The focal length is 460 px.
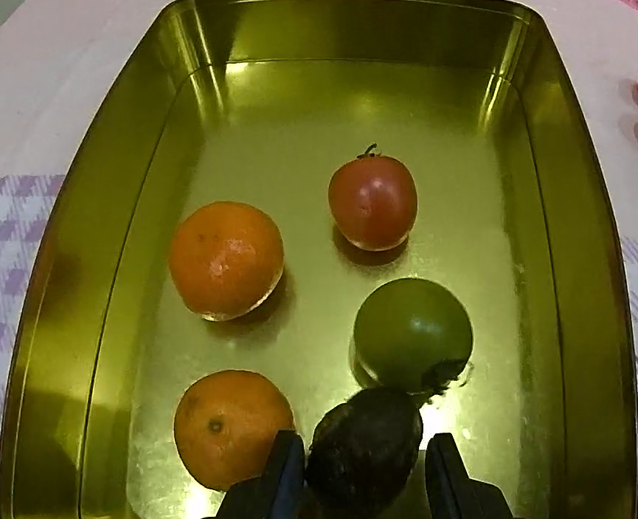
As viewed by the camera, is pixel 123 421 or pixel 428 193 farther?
pixel 428 193

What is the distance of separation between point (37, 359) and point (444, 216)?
161 millimetres

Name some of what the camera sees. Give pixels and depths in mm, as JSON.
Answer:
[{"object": "green fruit", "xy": [411, 330], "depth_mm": 126}, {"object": "orange", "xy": [229, 427], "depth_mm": 121}, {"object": "dark wrinkled fruit", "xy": [364, 452], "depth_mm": 98}, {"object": "gold tin", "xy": [596, 282], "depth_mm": 125}]

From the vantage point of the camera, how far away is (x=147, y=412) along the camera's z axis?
0.15 m

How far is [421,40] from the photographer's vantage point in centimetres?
21.0

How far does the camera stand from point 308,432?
146mm

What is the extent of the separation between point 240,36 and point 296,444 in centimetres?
20.1

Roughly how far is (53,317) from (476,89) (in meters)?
0.22

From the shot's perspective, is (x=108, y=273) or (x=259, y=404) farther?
(x=108, y=273)

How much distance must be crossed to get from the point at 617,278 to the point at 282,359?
0.12m

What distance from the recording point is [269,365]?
0.16m

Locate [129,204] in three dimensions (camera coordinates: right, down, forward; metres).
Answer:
(-0.084, -0.026, 0.189)

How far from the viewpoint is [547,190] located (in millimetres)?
173

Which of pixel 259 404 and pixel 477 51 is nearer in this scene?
pixel 259 404

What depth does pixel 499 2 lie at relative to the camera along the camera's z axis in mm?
180

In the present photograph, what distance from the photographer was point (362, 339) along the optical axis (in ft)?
0.45

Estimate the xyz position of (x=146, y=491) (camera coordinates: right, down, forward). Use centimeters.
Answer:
(-6.4, 8.0, 14.0)

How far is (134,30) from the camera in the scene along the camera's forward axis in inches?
10.73
